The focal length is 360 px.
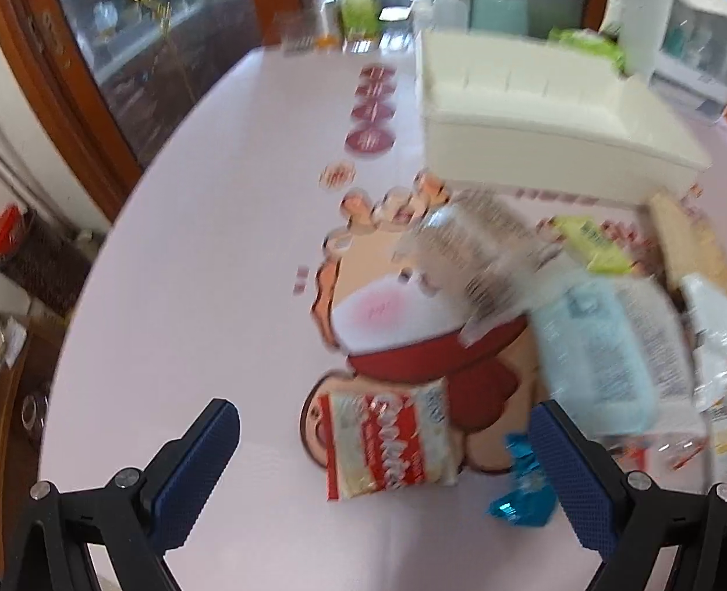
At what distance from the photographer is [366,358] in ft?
0.811

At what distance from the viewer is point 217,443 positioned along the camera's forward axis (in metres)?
0.093

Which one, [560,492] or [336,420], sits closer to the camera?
[560,492]

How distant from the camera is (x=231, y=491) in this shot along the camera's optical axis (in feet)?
0.674

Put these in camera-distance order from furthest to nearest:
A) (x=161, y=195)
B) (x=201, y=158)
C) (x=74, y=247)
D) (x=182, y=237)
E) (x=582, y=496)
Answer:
(x=74, y=247) > (x=201, y=158) > (x=161, y=195) > (x=182, y=237) > (x=582, y=496)

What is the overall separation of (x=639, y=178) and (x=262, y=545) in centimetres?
44.3

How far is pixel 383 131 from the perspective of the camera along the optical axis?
1.275ft

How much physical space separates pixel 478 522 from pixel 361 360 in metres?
0.136

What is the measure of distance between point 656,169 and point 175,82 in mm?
1829

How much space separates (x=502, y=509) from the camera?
171 mm

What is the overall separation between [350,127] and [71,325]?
0.397 m

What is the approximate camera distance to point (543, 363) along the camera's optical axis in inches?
7.62

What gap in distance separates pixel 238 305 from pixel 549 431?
0.250 m

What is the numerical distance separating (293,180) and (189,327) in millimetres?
182

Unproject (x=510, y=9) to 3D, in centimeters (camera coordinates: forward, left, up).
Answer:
(42.8, -24.3, 49.5)

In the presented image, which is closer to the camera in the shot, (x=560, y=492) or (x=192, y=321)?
(x=560, y=492)

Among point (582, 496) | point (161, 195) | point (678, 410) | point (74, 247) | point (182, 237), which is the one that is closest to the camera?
point (582, 496)

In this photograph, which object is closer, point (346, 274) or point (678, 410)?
point (678, 410)

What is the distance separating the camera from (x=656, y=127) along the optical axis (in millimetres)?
300

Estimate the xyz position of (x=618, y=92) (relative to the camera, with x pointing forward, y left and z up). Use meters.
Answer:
(0.365, -0.371, 0.304)

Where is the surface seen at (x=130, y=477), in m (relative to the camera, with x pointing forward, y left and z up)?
(0.065, 0.057, -0.043)

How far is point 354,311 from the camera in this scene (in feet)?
0.878

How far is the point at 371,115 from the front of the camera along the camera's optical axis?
0.411 meters
